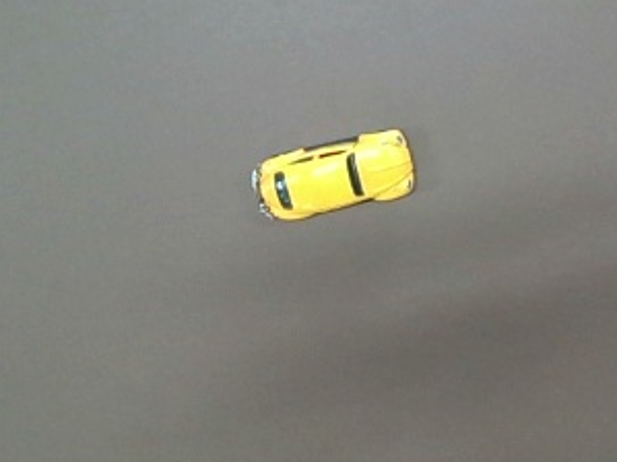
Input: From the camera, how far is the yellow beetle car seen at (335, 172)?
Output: 53.8cm
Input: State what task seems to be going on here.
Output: Possibly approaching a toy car to pick it up
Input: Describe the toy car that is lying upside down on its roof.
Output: The toy car is not upside down; it is upright, with its roof facing the camera.
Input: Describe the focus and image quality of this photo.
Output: Slightly soft and grainy, low resolution
